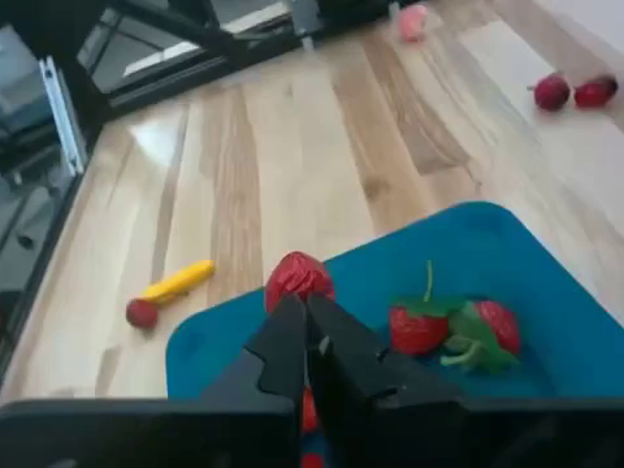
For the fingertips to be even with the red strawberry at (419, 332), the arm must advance 9 centimeters.
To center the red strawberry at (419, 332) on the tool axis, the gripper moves 7 centimeters right and 7 centimeters down.
